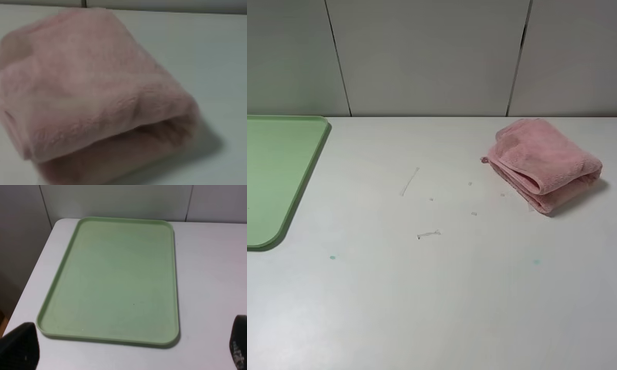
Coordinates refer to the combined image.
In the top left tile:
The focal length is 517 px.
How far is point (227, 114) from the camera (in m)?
0.56
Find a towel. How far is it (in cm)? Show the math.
Position in the image: (82, 95)
Opposite edges: (11, 142), (151, 55)
Apparent span = √((151 - 11)² + (142 - 55)²) = 165 px
Physical span ≈ 15.2 cm
Depth = focal length × physical span / apparent span = 517 × 15.2 / 165 = 47.6 cm
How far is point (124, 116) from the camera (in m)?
0.44
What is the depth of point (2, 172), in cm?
47.7
